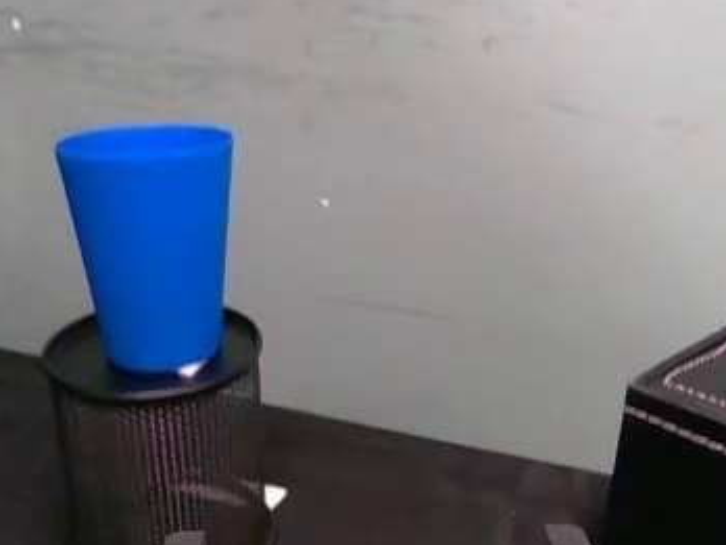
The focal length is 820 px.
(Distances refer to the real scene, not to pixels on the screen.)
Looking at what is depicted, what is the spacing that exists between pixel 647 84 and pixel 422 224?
204 mm

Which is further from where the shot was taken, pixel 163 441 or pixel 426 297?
pixel 426 297

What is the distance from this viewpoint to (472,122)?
0.65 m

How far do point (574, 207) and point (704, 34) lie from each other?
0.489 ft

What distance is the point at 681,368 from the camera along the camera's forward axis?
12.46 inches

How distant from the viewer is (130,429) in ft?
0.93

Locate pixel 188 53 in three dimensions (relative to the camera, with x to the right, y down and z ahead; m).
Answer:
(-0.154, -0.193, 0.721)

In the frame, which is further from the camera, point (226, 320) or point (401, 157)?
point (401, 157)

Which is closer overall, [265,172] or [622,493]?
[622,493]

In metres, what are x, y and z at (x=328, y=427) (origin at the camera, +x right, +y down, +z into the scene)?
(-0.019, 0.085, 0.450)

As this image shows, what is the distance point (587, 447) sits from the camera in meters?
0.71

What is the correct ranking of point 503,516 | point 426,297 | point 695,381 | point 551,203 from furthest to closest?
point 426,297 > point 551,203 > point 503,516 > point 695,381

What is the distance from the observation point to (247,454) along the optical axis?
0.32 metres

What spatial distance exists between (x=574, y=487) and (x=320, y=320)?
39.5 cm

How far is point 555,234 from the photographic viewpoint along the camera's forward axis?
65.7 cm

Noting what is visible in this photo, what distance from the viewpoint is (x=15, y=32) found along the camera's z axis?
78.2cm

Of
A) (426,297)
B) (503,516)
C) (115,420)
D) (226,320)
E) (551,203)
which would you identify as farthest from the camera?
(426,297)

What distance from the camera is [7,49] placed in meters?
0.79

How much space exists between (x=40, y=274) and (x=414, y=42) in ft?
1.61

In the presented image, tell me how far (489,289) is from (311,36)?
25.4 cm

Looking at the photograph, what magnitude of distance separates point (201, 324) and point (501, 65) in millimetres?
406

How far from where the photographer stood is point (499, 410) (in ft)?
2.40

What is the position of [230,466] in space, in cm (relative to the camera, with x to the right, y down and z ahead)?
(-5.1, 7.4, 30.9)
